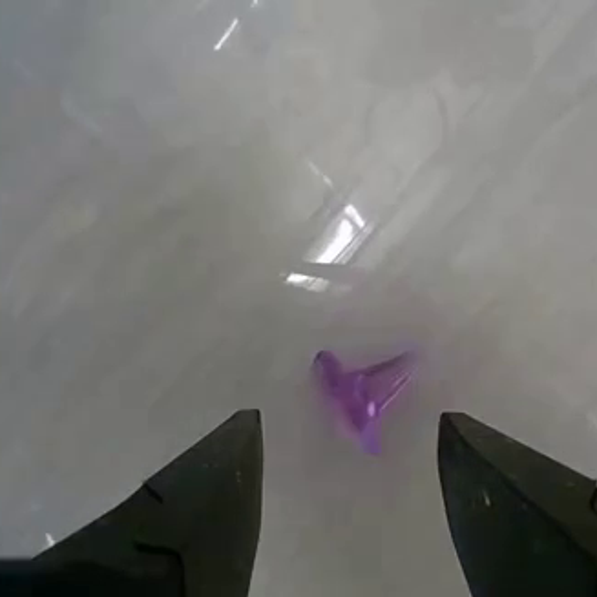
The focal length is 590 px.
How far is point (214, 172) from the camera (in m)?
0.11
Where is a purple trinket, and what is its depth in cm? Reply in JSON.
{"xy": [360, 391], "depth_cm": 12.6}
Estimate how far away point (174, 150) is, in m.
0.11
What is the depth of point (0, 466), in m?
0.12
